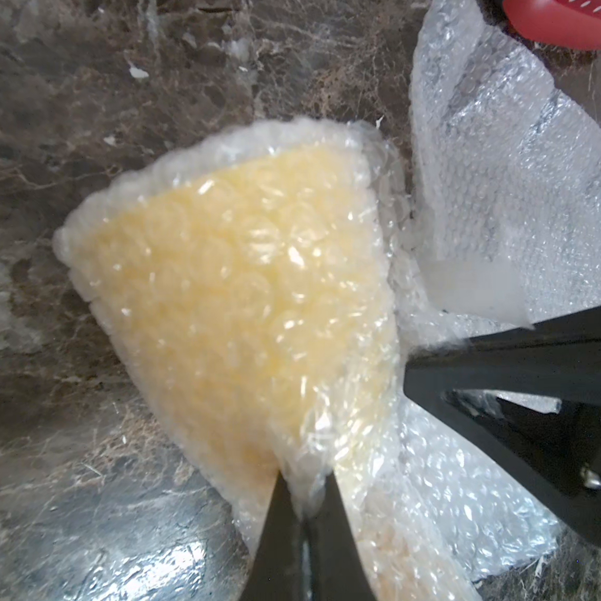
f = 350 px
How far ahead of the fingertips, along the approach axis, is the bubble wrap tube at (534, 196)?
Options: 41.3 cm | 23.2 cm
23.2 cm
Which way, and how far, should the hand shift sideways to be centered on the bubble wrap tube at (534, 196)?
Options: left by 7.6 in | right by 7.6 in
right by 7.6 in
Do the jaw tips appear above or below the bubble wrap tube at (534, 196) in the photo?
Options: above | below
below
